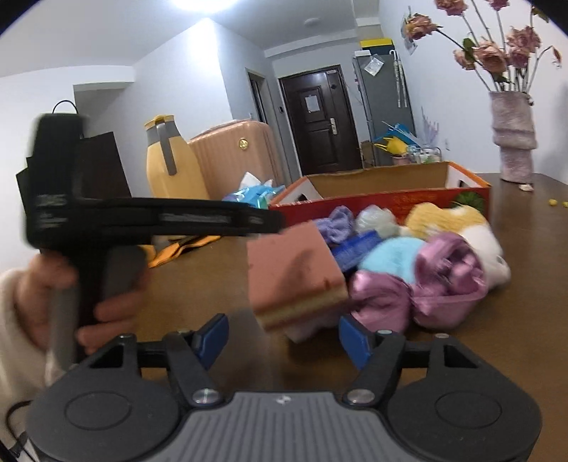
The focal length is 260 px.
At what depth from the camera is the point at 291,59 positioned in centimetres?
387.2

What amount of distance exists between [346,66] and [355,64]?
1.771 m

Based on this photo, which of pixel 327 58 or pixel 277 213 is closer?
pixel 277 213

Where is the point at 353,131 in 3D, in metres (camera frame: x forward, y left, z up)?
(4.280, -1.226, 2.259)

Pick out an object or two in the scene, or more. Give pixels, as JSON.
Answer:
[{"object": "cream sleeve", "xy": [14, 320]}]

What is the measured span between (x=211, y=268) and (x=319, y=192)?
301mm

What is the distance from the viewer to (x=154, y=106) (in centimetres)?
272.9

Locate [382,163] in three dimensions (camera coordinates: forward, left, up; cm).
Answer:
(288.1, -116.8, 111.8)

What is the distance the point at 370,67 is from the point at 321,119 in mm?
2053

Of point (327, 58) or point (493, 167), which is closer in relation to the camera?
point (493, 167)

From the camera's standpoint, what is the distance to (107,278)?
0.458ft

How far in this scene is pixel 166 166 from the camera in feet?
1.724

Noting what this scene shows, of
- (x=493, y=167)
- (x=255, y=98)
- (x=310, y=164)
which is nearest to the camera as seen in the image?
(x=493, y=167)

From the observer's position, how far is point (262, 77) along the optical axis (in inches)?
138.93

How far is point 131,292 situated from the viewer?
0.153 m

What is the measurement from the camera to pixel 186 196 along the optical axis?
1.926ft

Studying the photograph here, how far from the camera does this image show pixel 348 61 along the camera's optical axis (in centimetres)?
364.9

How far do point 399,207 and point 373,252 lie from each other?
0.104 m
